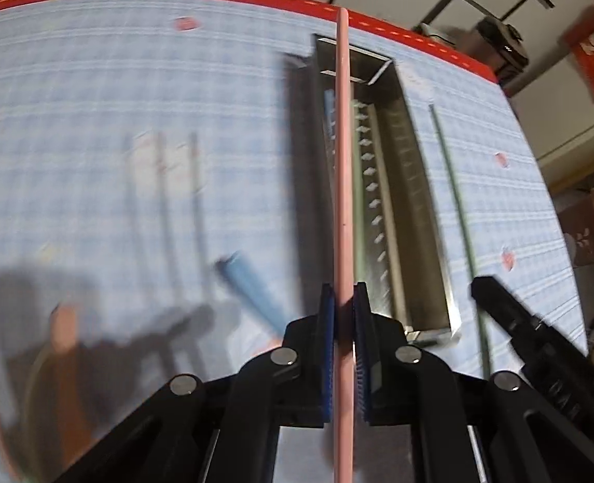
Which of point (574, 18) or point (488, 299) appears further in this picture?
point (574, 18)

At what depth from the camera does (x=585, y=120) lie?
103.0 cm

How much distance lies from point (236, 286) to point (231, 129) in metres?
0.126

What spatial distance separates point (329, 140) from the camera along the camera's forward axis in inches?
9.02

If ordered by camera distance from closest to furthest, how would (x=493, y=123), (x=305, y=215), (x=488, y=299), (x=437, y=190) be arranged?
1. (x=488, y=299)
2. (x=305, y=215)
3. (x=437, y=190)
4. (x=493, y=123)

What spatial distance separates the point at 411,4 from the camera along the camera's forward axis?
1.014 m

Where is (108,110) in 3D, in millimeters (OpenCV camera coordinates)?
(-157, -100, 212)

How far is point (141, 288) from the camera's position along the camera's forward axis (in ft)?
0.626

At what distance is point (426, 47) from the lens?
0.412 metres

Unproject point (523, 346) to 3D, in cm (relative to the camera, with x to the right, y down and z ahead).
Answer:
(11.2, 5.7, 12.6)

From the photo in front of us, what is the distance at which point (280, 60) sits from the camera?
0.952ft

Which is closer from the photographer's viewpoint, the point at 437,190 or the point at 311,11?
the point at 437,190

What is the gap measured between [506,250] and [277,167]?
0.289m

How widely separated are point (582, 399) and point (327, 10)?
475mm

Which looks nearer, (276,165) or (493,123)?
(276,165)

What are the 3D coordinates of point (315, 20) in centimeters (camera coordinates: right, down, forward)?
(1.4, -27.6, 33.3)

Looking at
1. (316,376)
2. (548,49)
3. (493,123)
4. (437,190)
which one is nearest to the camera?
(316,376)

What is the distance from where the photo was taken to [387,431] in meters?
0.215

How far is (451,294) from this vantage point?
0.223m

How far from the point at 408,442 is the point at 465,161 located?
0.324 metres

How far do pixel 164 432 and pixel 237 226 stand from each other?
0.183m

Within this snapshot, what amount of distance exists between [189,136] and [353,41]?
255mm

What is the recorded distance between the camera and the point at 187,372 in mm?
185
